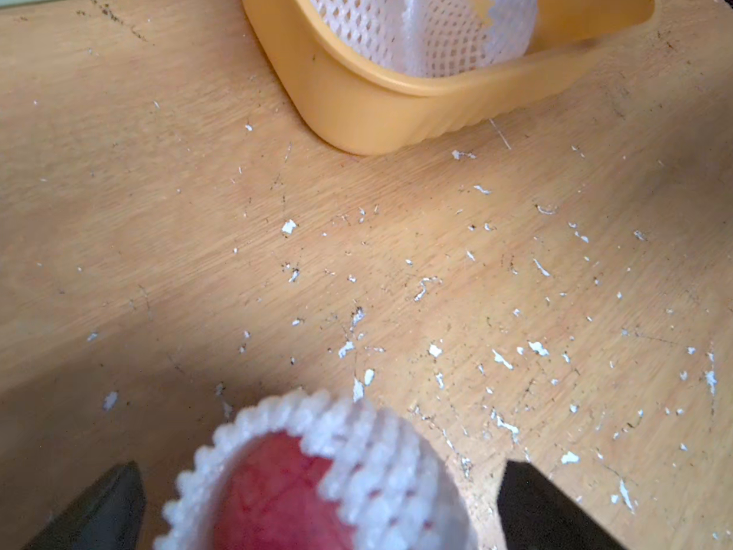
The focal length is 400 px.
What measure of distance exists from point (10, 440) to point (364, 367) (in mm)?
138

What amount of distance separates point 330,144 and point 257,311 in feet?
0.306

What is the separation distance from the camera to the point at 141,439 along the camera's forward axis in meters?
0.142

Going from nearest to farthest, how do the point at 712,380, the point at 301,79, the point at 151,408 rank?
the point at 151,408, the point at 301,79, the point at 712,380

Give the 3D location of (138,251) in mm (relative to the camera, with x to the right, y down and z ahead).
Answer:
(-100, -9, 160)

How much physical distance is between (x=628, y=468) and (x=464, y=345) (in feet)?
0.330

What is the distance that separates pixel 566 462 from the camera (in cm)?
21.0

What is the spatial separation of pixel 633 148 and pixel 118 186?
0.343 m

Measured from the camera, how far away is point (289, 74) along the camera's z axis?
193mm

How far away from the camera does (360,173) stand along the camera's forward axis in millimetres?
218

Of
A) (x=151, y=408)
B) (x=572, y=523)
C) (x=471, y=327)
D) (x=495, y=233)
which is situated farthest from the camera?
(x=495, y=233)

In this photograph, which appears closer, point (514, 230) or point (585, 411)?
point (585, 411)

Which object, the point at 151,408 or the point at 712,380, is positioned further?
the point at 712,380

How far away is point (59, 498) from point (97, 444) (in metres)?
0.019

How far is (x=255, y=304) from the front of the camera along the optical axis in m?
0.174

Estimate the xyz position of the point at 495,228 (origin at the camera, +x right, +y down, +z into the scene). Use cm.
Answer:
(7.2, -2.5, 24.1)

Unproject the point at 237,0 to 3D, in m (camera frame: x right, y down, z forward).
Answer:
(-0.078, -0.154, 0.223)

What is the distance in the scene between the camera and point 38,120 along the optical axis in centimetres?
15.9

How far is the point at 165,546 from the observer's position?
0.084 meters

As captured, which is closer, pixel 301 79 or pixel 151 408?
pixel 151 408

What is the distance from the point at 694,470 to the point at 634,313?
8.0 centimetres

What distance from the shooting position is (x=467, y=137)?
25.7 centimetres

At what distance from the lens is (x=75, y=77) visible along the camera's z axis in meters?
0.172
